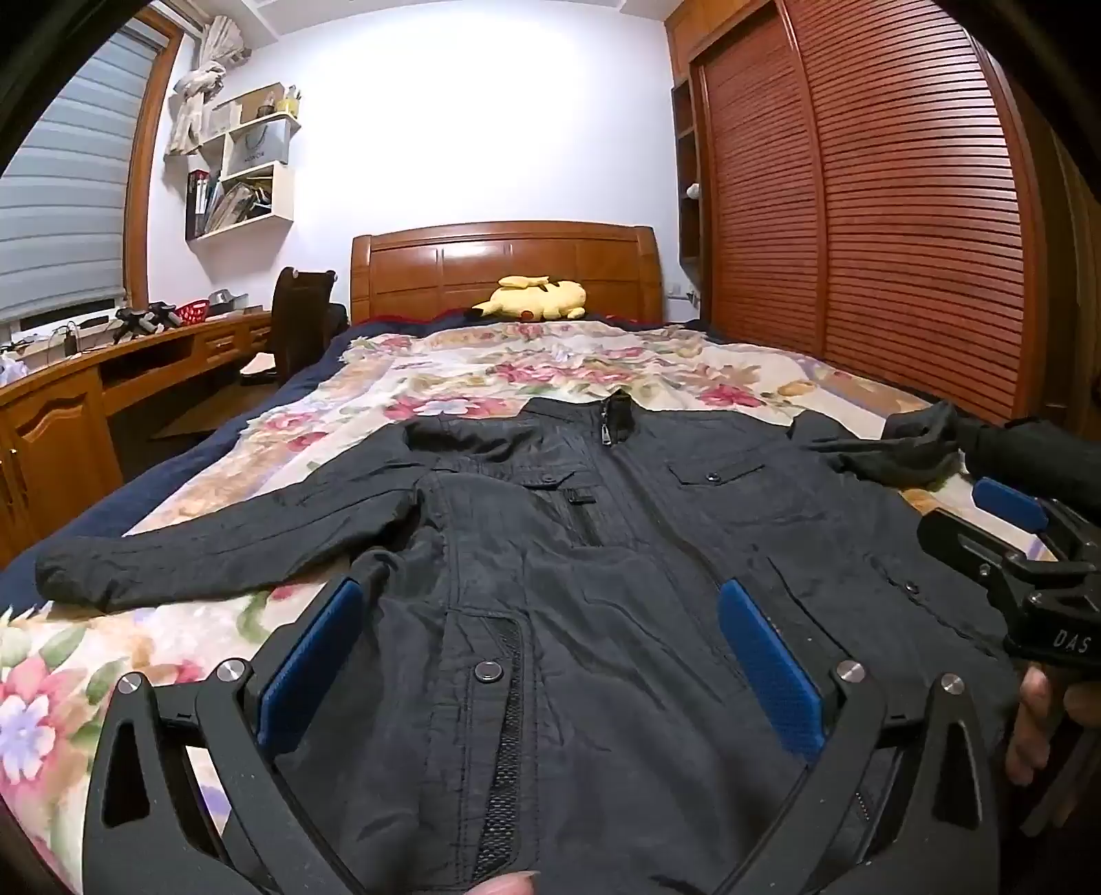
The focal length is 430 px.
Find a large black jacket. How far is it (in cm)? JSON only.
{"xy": [568, 545], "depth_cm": 30.9}
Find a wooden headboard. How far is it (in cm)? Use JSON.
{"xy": [414, 275], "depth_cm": 168.8}
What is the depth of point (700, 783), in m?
0.122
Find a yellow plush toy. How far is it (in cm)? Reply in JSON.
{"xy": [521, 297], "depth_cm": 160.9}
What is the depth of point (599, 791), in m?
0.126
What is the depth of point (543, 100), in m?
1.504
